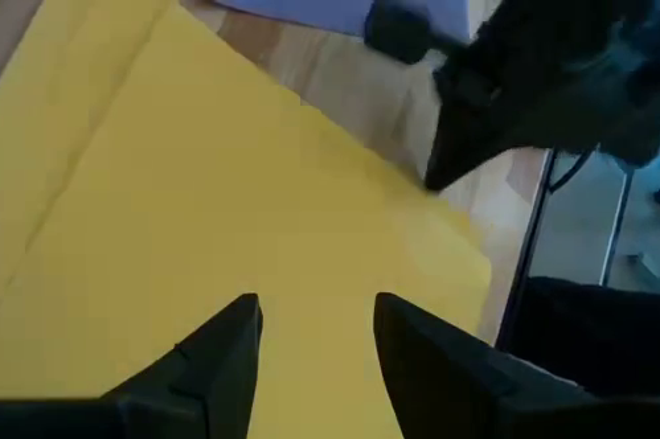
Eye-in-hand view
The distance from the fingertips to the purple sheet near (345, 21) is 22.6 cm.
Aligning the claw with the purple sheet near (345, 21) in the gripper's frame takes 2.9 cm right and 9.4 cm up.
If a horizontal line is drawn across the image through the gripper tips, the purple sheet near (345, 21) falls above it.
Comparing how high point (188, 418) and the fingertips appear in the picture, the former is lower.
